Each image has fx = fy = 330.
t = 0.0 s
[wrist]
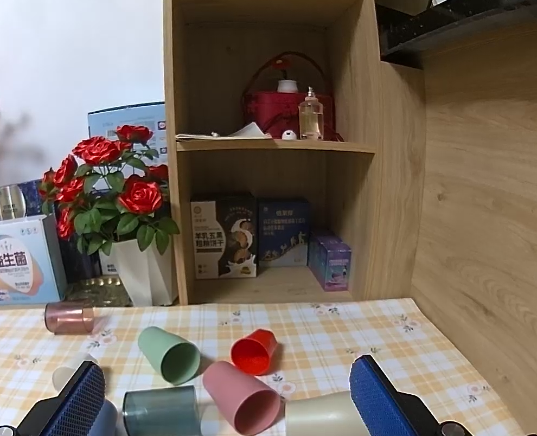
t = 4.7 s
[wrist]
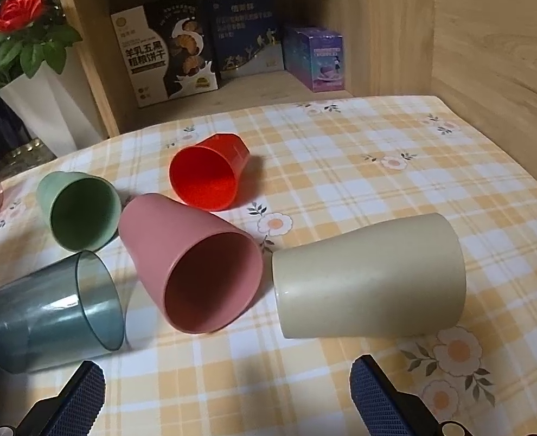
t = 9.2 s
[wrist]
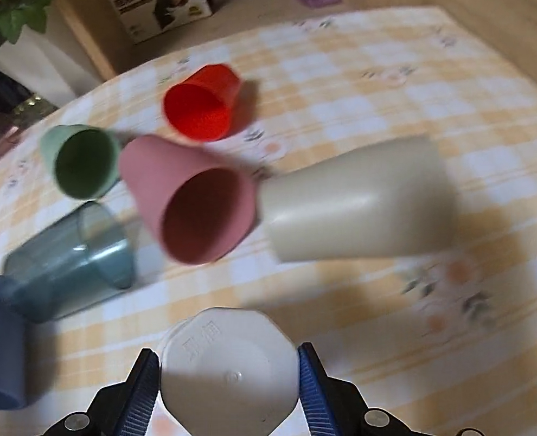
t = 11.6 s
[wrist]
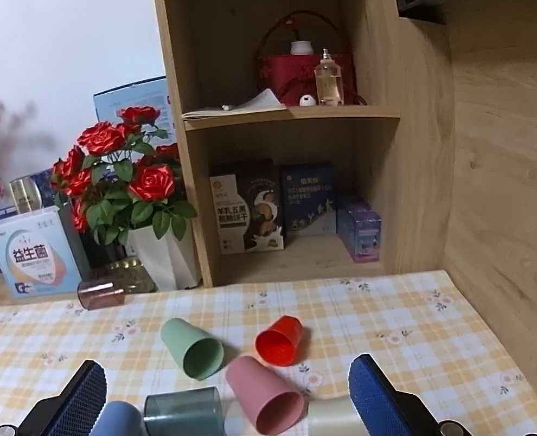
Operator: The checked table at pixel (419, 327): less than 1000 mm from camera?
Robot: yes
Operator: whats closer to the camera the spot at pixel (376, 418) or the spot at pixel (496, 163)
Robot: the spot at pixel (376, 418)
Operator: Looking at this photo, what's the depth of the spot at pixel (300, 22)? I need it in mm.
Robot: ~750 mm
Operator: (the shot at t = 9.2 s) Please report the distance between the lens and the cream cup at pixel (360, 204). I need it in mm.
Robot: ~169 mm
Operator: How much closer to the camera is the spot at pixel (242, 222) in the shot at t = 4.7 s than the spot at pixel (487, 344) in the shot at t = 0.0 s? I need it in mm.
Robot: 172 mm
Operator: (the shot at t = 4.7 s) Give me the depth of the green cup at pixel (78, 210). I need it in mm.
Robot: ~288 mm
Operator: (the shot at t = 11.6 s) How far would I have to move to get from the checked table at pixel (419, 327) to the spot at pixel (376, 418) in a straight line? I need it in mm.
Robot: ~520 mm
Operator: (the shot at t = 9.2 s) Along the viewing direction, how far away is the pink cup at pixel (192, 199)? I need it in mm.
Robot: ~249 mm
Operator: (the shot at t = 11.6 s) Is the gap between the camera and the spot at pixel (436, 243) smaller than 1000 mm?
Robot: yes
